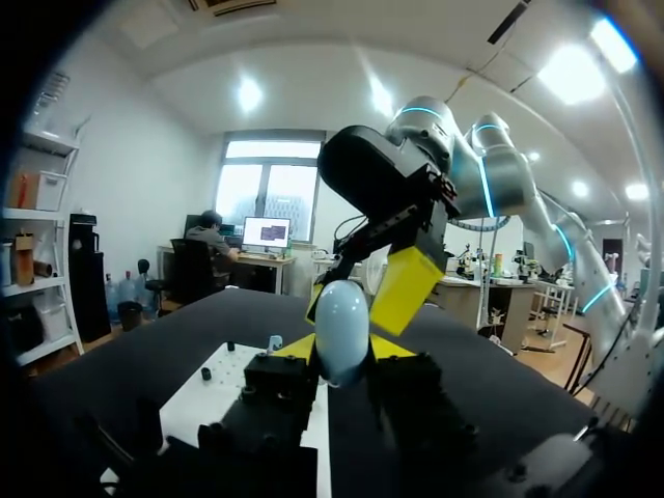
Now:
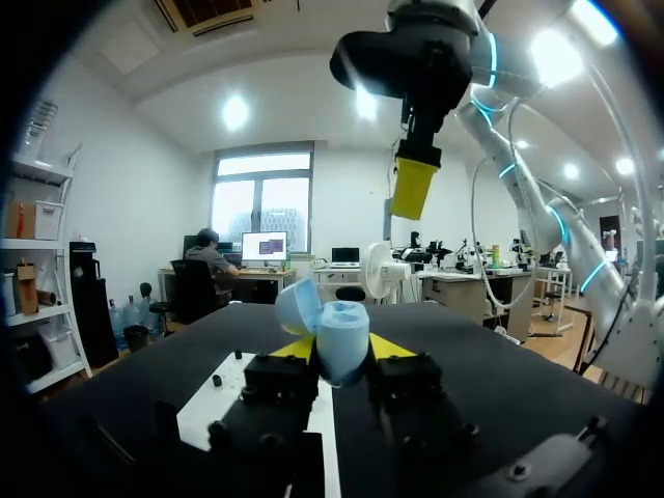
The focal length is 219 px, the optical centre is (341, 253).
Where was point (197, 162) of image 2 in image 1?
[206, 142]
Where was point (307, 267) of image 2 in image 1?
[307, 256]
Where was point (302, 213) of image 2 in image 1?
[307, 202]
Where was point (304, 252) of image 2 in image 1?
[306, 241]
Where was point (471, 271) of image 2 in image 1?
[472, 277]
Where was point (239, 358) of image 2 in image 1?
[231, 350]
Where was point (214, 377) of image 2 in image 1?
[203, 369]
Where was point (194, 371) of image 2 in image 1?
[185, 361]
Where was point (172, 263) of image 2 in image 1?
[172, 241]
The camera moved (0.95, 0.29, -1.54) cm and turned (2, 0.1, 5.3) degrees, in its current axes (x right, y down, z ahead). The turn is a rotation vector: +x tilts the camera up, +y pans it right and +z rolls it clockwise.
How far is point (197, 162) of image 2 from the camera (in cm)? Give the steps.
Match in image 1: (206, 142)
Lens distortion: too large to triangulate
Depth ~ 253.8 cm
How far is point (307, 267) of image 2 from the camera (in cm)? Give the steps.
Match in image 1: (307, 256)
Lens distortion: small
With the camera's turn undone = (307, 256) rotated by (-2, -0.1, -5.3) degrees = (307, 267)
Parallax in x = 307 - 307 = 0 px, too small to triangulate
Depth ~ 261.2 cm
